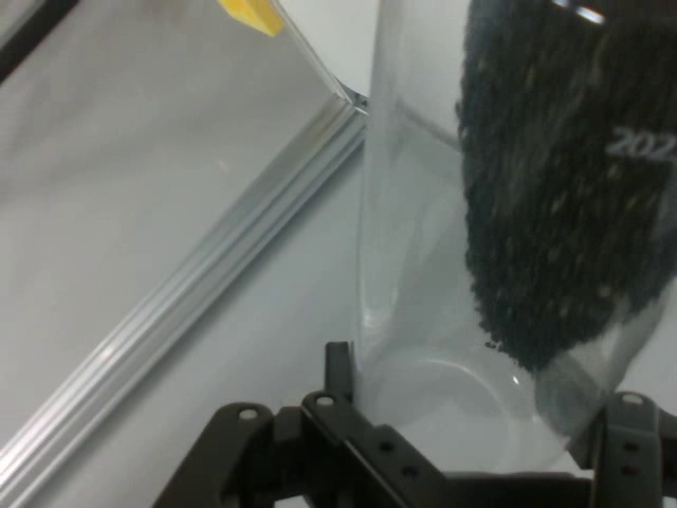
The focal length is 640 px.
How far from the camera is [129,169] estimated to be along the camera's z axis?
1.24 metres

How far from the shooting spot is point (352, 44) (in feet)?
1.98

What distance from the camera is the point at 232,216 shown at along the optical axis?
0.99 meters

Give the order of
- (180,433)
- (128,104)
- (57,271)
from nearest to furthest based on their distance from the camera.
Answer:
(180,433) < (57,271) < (128,104)

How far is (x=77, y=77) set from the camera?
57.90 inches

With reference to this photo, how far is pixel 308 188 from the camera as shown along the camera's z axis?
995 mm

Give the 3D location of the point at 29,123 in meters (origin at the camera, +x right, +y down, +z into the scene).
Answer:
(-0.701, -0.295, 1.463)

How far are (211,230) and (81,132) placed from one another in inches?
21.58

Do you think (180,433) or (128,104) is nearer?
(180,433)

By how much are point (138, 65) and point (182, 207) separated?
45.3 cm

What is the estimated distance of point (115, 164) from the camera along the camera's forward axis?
1266 millimetres

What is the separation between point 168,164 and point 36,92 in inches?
21.35

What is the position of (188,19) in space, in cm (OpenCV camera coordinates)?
(-32.5, -50.7, 139.5)

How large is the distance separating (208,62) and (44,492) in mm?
832

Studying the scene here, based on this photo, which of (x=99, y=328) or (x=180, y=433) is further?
(x=99, y=328)

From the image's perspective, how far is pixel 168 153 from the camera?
3.989 feet

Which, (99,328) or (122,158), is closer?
(99,328)

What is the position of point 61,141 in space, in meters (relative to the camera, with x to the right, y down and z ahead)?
(-0.591, -0.240, 1.377)

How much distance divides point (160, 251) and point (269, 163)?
250 mm

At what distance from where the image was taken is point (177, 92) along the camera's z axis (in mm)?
1294

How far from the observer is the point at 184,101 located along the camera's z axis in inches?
50.09

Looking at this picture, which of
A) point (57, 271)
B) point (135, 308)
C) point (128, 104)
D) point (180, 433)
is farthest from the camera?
point (128, 104)

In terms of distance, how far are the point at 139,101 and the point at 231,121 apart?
268 mm
